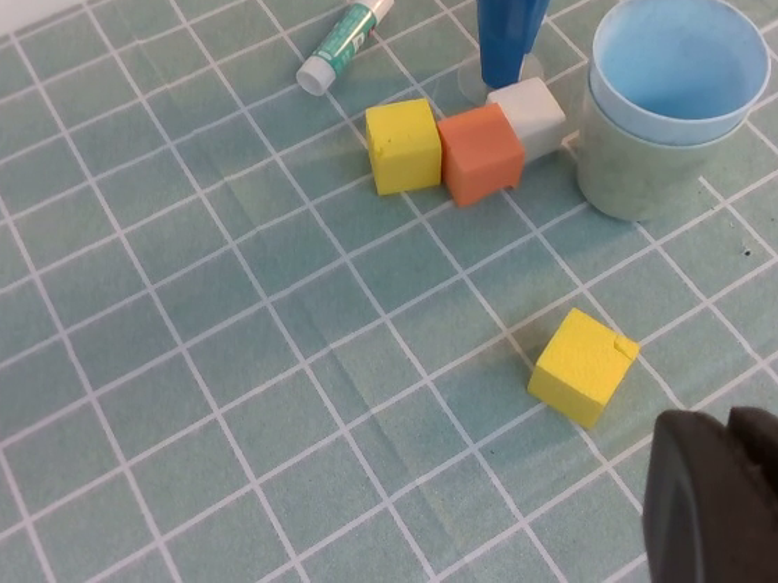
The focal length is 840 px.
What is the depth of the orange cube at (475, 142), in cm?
45.5
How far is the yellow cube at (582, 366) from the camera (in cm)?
40.2
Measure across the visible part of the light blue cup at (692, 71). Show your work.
Physical span ≈ 7.5 cm
Endpoints: (593, 47), (763, 89)
Apparent span = √((763 − 593)² + (89 − 47)²) = 175 px
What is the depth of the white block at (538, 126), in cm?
45.8
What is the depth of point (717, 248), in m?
0.45
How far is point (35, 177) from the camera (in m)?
0.48
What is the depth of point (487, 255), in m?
0.45
